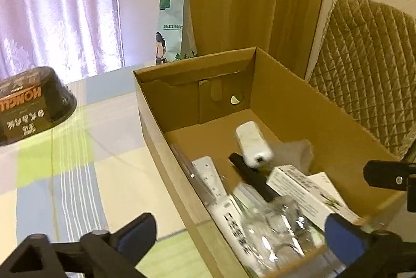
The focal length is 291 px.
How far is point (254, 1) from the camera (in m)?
0.73
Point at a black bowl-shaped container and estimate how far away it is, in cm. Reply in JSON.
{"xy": [25, 112], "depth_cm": 41.9}
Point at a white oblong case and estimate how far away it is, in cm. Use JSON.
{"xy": [254, 144], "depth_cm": 41.5}
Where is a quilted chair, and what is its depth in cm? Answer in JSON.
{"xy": [384, 81], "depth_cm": 69.4}
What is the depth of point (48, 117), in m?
0.45
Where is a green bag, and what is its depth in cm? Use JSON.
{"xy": [173, 15], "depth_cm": 46.5}
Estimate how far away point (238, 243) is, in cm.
27.9
